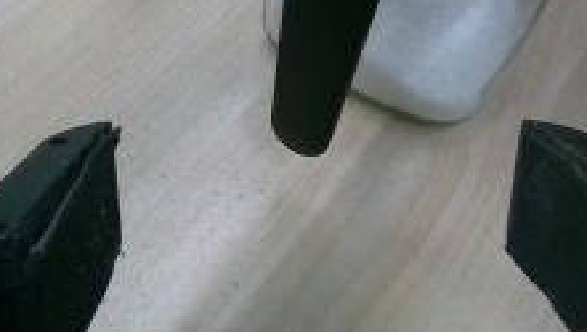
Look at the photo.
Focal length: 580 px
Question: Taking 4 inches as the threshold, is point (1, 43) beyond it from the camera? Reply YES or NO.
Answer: YES

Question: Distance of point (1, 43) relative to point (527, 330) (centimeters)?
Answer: I get 16.7 centimeters.

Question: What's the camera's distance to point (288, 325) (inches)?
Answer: Maybe 5.4 inches.

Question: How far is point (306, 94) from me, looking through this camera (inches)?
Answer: It's 4.9 inches away.

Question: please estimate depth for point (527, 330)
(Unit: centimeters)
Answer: 14.2 centimeters.

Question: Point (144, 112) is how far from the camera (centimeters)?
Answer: 16.4 centimeters.

